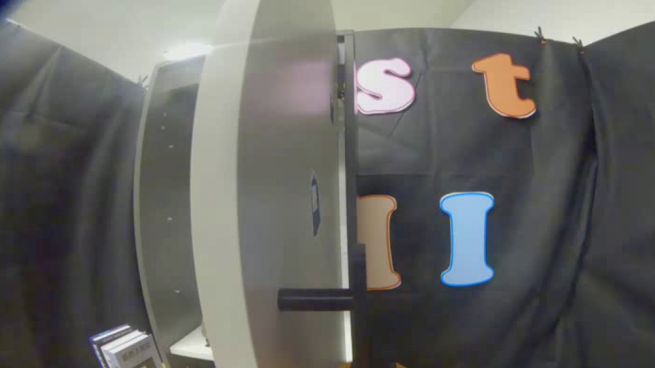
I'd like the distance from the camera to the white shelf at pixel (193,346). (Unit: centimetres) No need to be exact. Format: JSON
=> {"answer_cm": 47}
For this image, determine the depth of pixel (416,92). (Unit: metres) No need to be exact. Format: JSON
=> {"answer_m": 0.88}
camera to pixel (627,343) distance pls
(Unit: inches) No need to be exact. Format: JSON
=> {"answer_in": 16}
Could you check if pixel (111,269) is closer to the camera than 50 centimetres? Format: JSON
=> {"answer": false}
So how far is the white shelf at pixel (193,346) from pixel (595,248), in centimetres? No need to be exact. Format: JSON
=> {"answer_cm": 107}
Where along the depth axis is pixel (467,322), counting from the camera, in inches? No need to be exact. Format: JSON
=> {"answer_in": 30}
